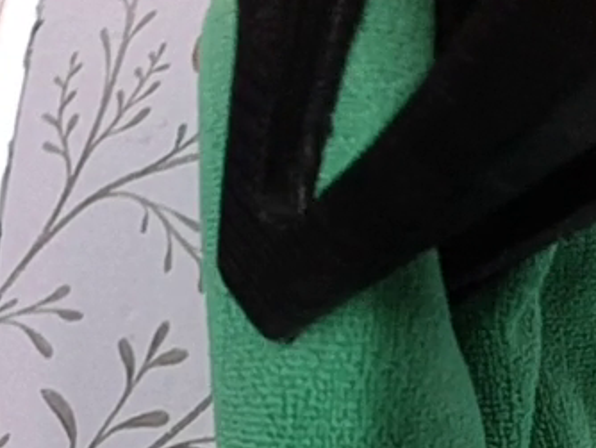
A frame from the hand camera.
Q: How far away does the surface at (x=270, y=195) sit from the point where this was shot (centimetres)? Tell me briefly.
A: Somewhere near 7 cm.
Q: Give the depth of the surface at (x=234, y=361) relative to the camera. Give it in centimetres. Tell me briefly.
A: About 8 cm.
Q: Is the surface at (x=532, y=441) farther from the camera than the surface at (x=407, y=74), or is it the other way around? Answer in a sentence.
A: I'd go with the surface at (x=532, y=441).
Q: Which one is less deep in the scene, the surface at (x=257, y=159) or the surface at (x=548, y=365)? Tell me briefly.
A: Closer: the surface at (x=257, y=159)
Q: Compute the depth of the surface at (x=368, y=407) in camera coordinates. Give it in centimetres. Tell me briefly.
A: About 7 cm.
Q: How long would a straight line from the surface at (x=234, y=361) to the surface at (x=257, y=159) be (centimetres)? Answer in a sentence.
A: That's roughly 3 cm.
